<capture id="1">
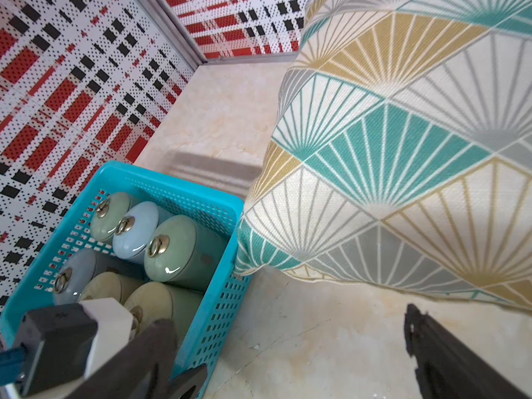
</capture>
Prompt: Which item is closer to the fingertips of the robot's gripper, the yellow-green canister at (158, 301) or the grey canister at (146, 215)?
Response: yellow-green canister

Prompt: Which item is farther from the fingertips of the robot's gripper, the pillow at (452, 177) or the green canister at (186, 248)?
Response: green canister

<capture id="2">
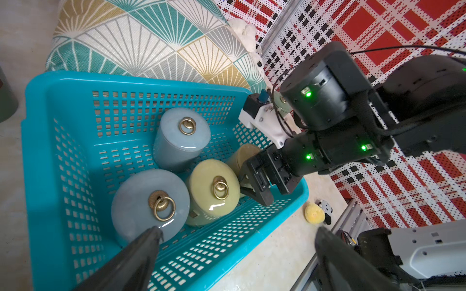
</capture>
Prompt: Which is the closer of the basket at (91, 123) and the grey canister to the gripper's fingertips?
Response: grey canister

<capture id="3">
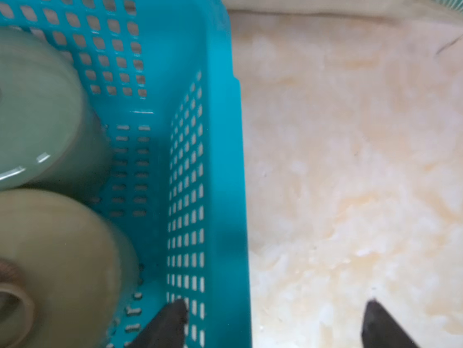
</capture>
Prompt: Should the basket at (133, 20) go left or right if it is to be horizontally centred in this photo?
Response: right

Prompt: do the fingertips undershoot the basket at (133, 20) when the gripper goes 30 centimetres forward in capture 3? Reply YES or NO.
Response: NO.

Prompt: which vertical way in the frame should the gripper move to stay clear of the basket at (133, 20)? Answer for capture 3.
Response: down

